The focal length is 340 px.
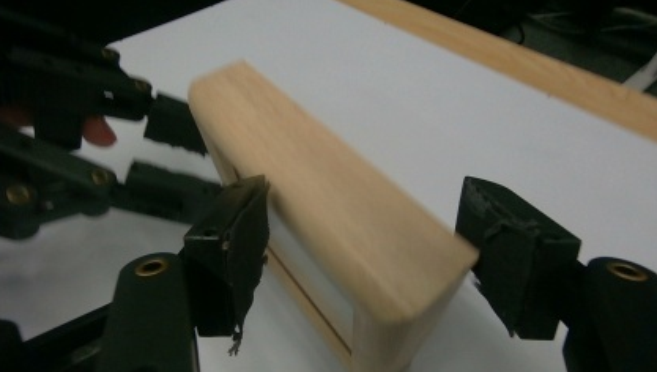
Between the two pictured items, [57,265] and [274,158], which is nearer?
[274,158]

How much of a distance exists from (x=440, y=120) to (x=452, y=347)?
0.603 ft

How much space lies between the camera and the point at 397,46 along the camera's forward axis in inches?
14.64

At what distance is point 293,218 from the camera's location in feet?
0.316

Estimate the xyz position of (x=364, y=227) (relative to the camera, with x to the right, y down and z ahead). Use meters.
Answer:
(0.009, 0.011, 0.087)

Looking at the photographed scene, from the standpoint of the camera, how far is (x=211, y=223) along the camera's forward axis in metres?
0.072

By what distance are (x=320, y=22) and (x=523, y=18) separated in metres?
1.516

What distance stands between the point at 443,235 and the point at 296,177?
1.68 inches

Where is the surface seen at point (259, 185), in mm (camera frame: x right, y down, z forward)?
(-18, 0, 91)

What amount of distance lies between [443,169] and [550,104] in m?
0.130

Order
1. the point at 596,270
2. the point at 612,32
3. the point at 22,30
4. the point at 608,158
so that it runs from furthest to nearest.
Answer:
the point at 612,32, the point at 608,158, the point at 22,30, the point at 596,270

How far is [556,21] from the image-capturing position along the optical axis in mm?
1513

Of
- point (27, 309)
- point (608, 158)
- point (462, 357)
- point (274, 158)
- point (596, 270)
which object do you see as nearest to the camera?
point (596, 270)

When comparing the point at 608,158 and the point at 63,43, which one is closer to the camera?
the point at 63,43

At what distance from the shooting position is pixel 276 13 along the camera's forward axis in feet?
1.420

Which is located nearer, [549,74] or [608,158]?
[608,158]

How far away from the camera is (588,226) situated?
0.223m

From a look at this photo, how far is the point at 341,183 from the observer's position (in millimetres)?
97

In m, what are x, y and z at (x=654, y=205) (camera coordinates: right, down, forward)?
(0.221, 0.013, 0.231)

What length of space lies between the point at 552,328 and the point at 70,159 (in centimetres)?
14.7

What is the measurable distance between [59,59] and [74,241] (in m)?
0.147

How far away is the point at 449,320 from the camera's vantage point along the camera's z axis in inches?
7.47

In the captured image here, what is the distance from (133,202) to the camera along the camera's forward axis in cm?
13.0
